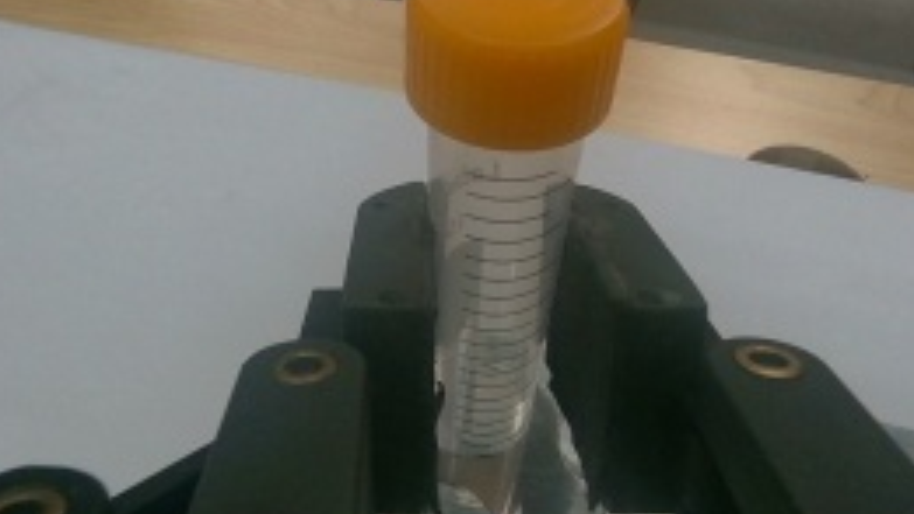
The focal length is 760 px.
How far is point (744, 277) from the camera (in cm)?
23.8
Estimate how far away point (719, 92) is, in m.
0.34
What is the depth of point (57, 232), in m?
0.25
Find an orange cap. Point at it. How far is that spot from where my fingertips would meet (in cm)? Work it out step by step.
Where the fingertips would meet: pixel (497, 303), depth: about 11.2 cm
Orange cap: pixel (516, 8), depth: about 6.2 cm
Forward = object depth - fingertip depth = 6.2 - 11.2 = -5.0 cm
Right of the fingertips: about -0.2 cm
Down from the fingertips: about -2.7 cm
Distance = sqrt(forward^2 + right^2 + down^2) = sqrt((-5.0)^2 + (-0.2)^2 + (-2.7)^2) = 5.7 cm
